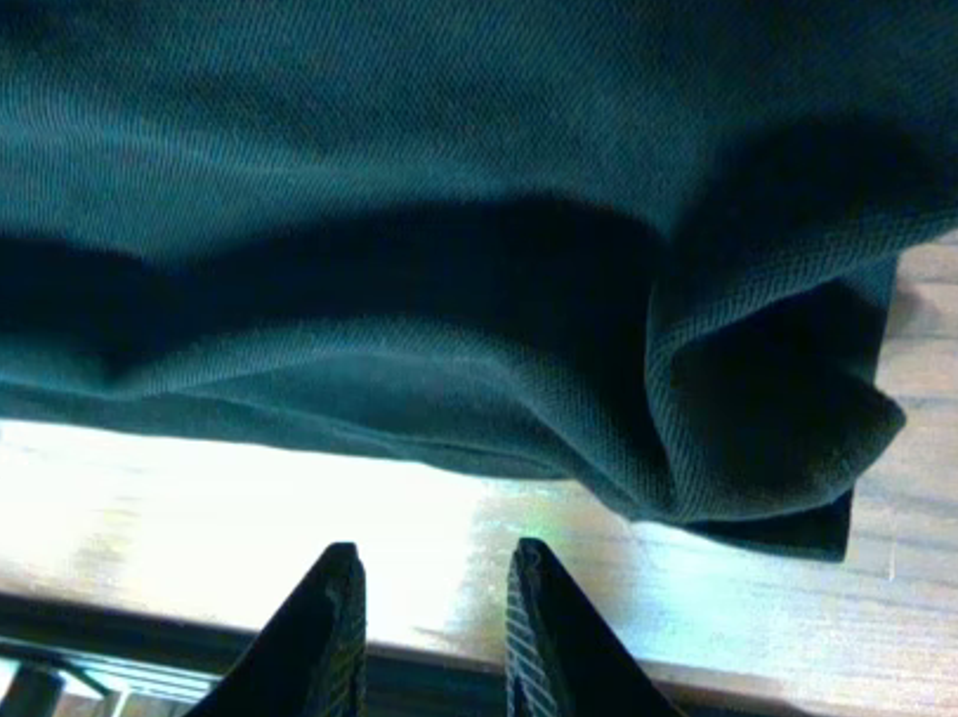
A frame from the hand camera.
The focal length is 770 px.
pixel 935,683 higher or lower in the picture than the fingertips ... lower
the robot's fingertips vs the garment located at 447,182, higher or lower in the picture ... lower
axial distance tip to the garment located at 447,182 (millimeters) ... 51
